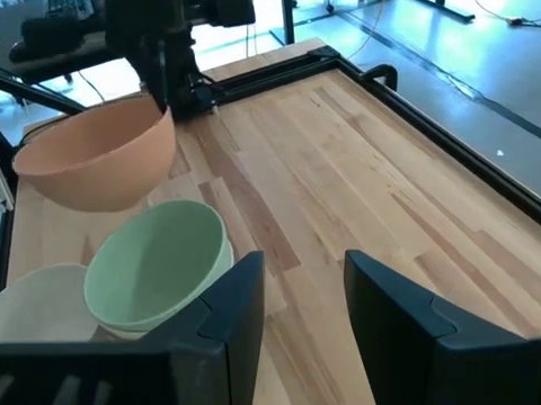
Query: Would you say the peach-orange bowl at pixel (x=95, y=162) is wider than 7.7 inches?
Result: No.
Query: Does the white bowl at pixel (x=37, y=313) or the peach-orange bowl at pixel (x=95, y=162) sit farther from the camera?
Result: white bowl
